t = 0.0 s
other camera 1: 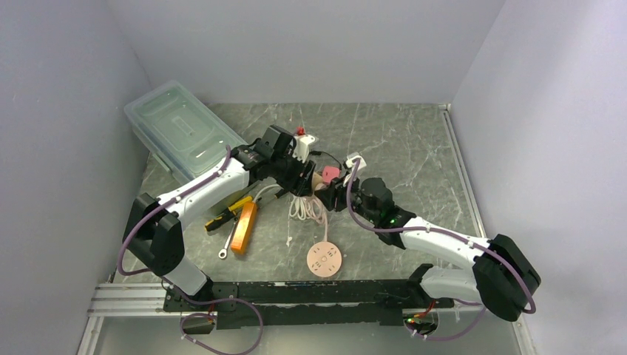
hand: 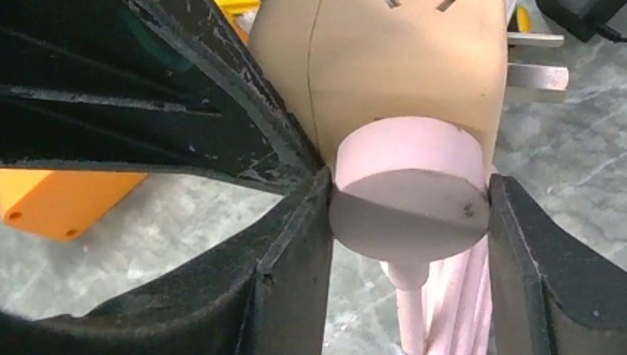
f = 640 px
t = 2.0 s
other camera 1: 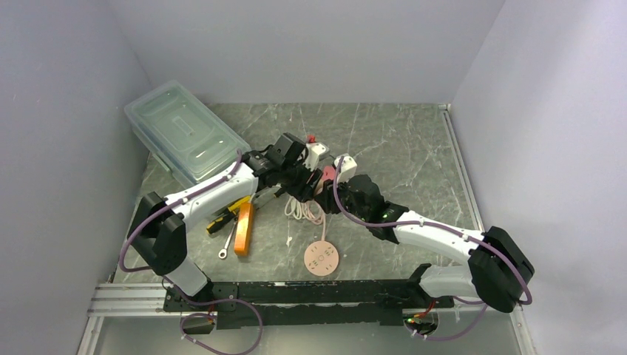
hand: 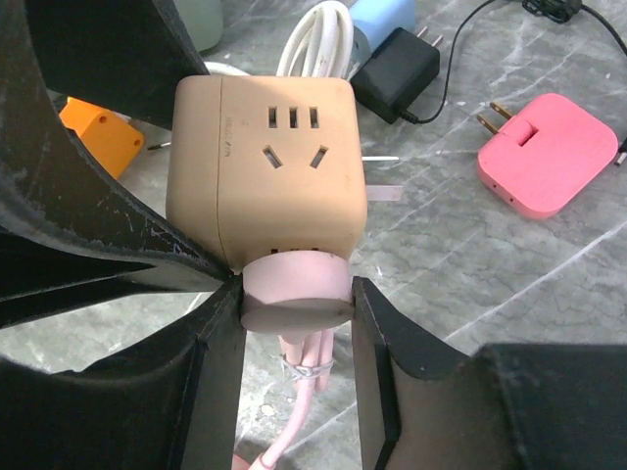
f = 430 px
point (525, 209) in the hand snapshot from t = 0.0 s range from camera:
113 mm.
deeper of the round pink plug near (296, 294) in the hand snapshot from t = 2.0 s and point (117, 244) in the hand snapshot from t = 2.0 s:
The round pink plug near (296, 294) in the hand snapshot from t = 2.0 s.
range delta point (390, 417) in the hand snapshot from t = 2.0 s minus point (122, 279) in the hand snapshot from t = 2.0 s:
-55 mm.
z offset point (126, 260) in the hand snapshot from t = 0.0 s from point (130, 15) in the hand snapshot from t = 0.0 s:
265 mm.
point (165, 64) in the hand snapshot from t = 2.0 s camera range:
135 mm.
